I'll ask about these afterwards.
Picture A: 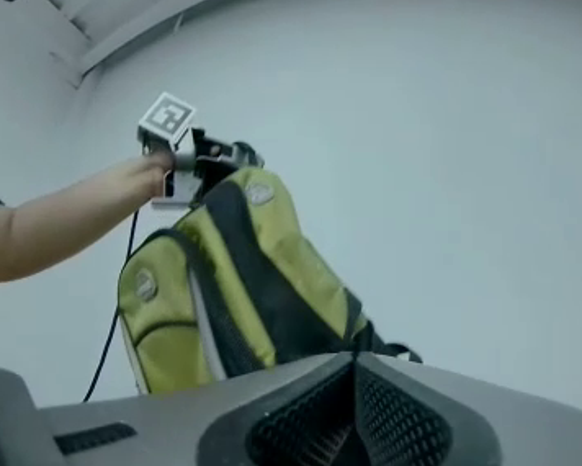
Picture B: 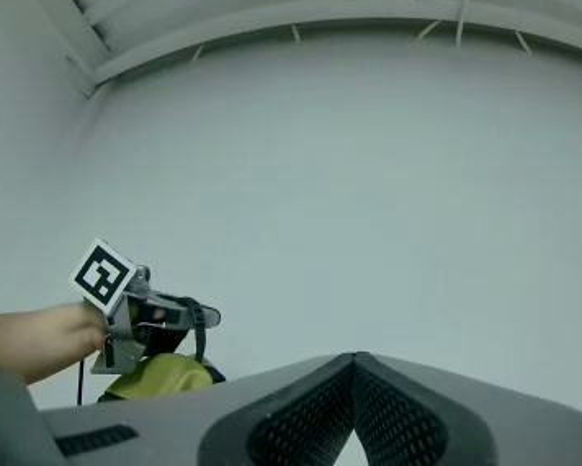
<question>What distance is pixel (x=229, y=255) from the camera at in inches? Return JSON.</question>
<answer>{"value_in": 26.3}</answer>
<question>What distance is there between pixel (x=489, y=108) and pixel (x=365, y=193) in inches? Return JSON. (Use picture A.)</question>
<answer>{"value_in": 18.5}</answer>
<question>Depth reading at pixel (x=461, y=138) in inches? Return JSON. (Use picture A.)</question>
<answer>{"value_in": 21.3}</answer>
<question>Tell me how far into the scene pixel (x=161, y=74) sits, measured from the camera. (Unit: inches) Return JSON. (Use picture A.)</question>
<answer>{"value_in": 40.9}</answer>
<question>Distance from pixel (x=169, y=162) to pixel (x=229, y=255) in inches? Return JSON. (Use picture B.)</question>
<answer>{"value_in": 18.6}</answer>
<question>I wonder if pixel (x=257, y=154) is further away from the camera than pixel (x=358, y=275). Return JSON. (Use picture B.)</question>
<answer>{"value": true}</answer>
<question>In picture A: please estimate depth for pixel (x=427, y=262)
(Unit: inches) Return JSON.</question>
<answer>{"value_in": 19.9}</answer>
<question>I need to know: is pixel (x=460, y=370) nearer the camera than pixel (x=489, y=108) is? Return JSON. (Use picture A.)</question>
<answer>{"value": true}</answer>
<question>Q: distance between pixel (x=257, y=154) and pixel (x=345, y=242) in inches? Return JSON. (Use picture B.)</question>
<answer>{"value_in": 15.9}</answer>
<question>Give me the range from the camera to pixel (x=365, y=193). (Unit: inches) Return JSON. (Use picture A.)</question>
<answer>{"value_in": 23.8}</answer>
